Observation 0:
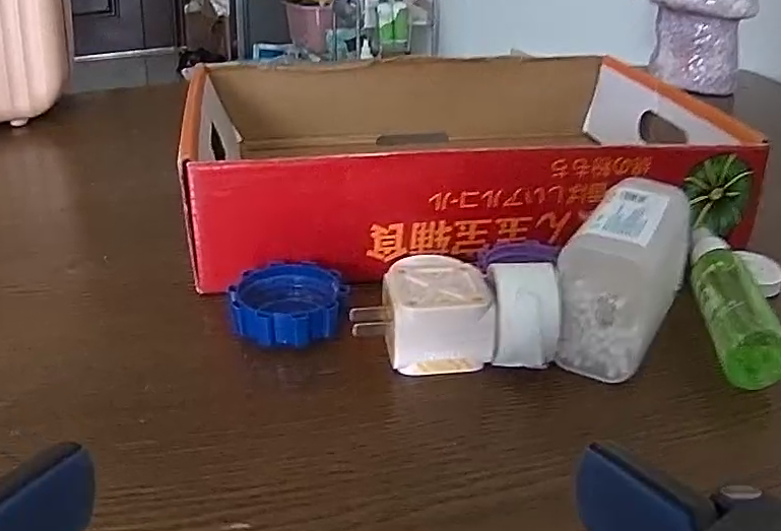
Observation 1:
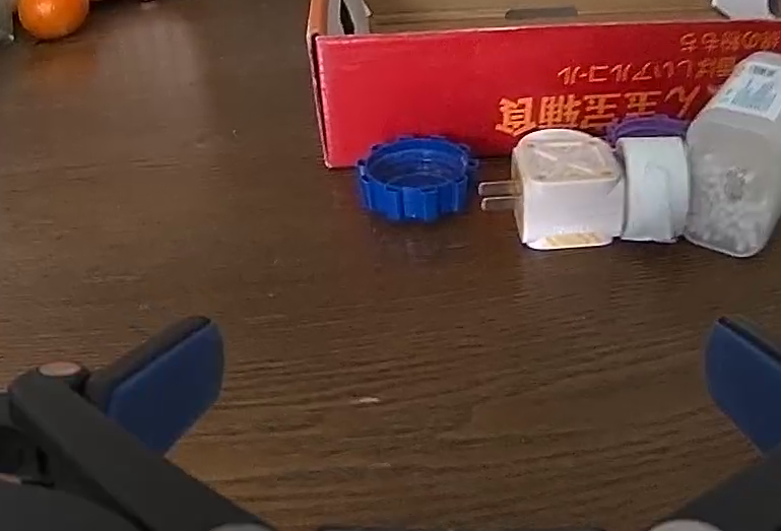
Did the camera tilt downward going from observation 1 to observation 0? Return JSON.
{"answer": "no"}
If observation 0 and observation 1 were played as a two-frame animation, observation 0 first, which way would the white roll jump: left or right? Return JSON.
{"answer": "right"}
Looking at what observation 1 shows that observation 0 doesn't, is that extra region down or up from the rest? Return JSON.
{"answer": "down"}
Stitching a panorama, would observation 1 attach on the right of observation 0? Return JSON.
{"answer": "no"}
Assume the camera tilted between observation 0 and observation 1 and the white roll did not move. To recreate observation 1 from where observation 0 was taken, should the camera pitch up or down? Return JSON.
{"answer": "down"}
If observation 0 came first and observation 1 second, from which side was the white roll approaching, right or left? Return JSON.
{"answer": "left"}
